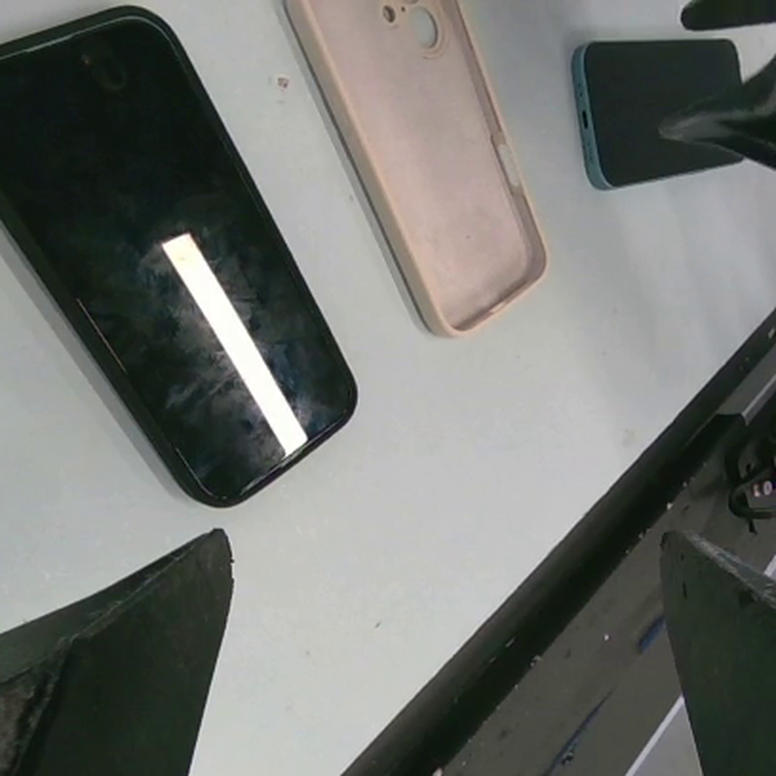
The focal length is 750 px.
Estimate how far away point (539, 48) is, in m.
0.348
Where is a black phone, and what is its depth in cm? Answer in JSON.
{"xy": [84, 124], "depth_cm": 21.8}
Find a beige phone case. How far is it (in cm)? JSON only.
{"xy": [404, 86], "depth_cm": 29.9}
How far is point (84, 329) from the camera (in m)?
0.225
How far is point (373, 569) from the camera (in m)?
0.315
